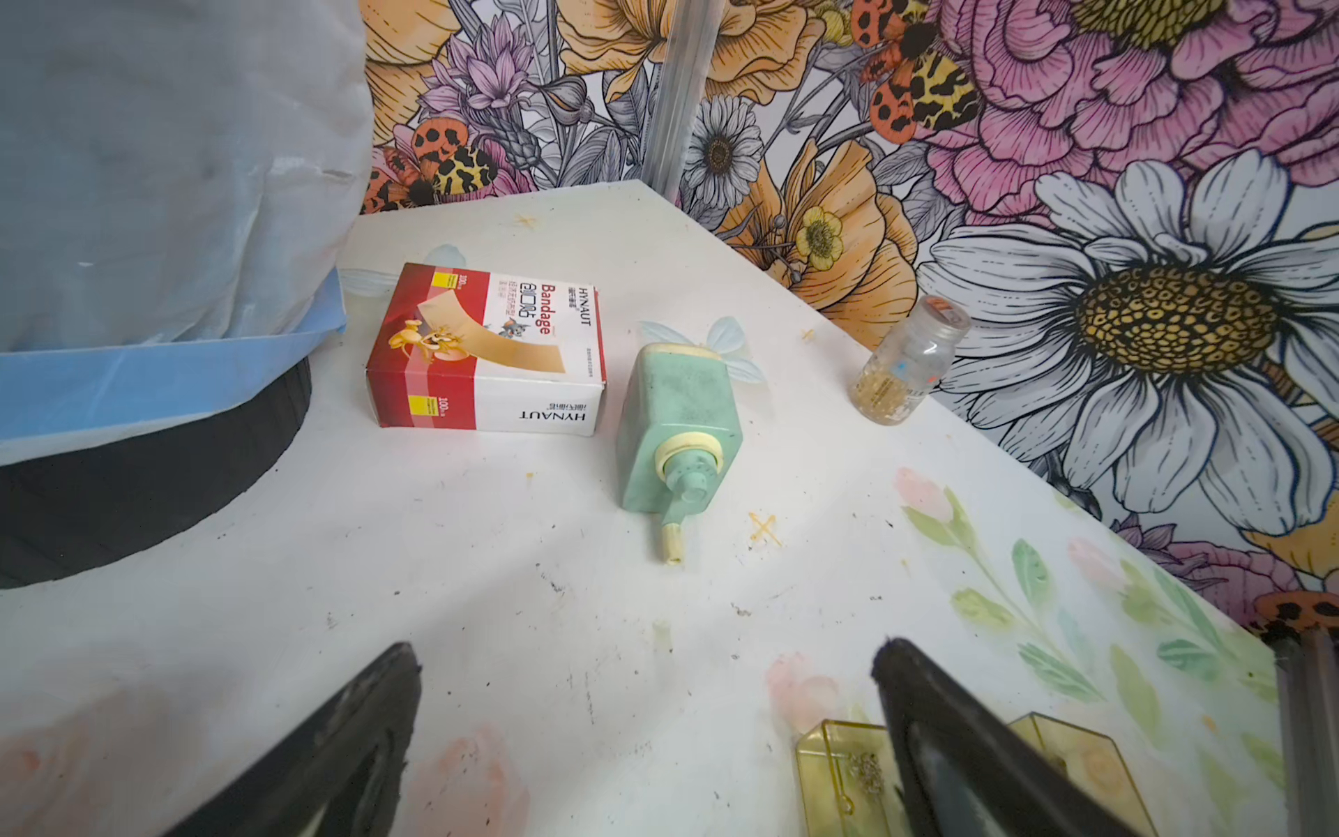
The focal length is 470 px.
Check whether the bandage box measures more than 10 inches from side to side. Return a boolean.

false

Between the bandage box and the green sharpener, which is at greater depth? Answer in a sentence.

Between the bandage box and the green sharpener, the one lying at greater depth is the bandage box.

